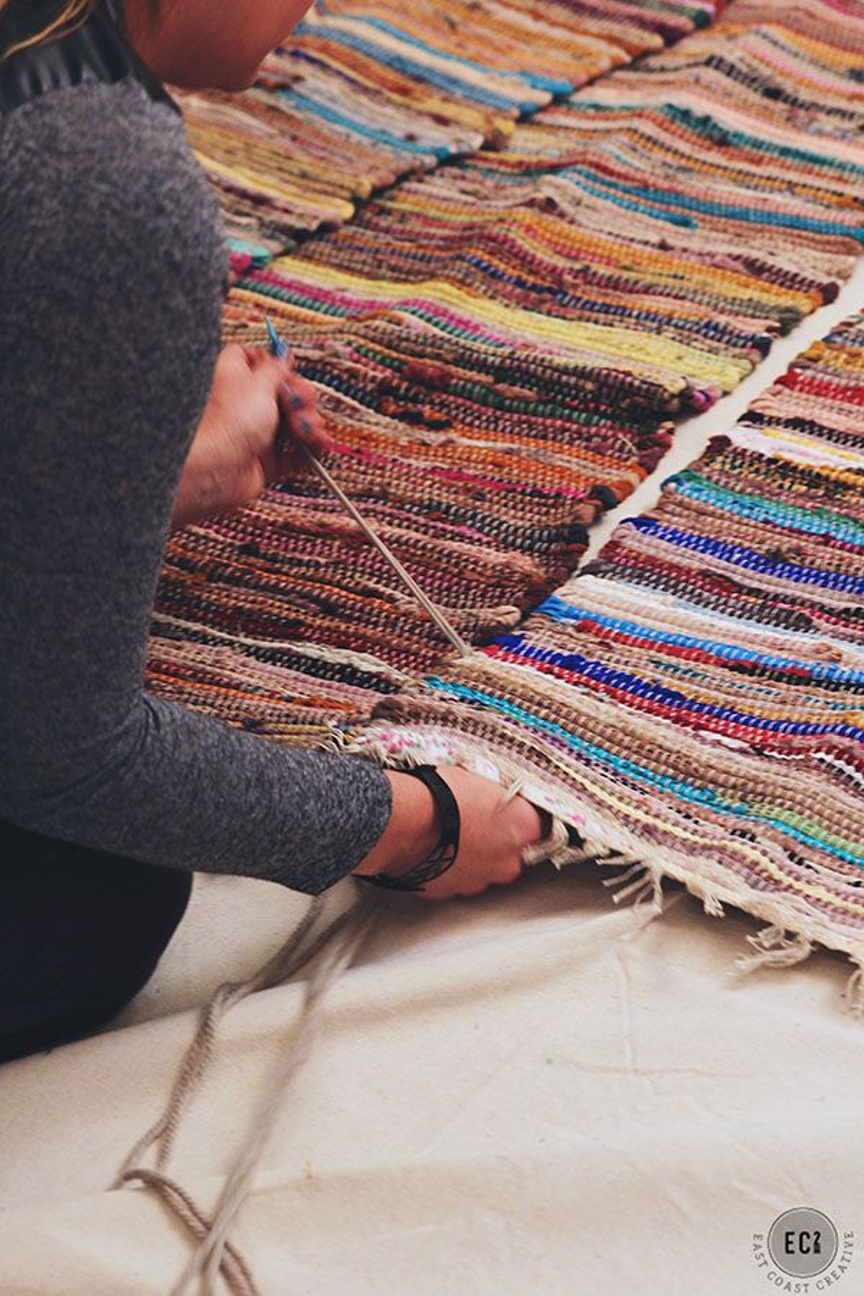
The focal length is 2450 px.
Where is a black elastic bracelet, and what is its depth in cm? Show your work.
Pixel: (444, 841)
Endpoints: (408, 890), (447, 785)
Size in the image = sqrt((447 - 408)^2 + (890 - 785)^2) = 112 px
Physical size ≈ 6.3 cm
Distance = focal length * physical size / size in the image = 2450 * 6.3 / 112 = 137.8 cm
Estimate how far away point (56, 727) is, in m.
1.189
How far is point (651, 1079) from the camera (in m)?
1.297
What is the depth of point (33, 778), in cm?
120.6
